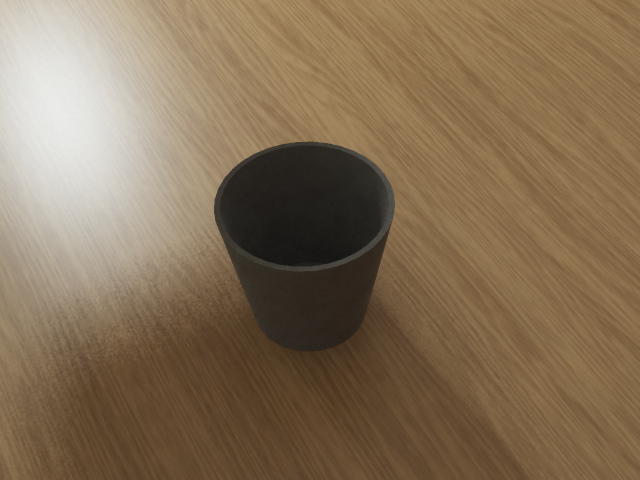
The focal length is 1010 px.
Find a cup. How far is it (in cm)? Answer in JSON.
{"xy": [306, 227], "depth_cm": 56.8}
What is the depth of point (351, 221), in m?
0.553
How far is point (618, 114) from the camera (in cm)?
66.8
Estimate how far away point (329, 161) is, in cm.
53.8
